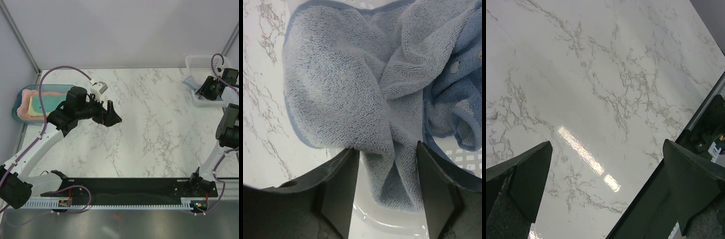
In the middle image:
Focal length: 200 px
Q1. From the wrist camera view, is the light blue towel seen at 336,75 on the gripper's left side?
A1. yes

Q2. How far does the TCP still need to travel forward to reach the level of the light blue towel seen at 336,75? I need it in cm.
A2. approximately 3.0 centimetres

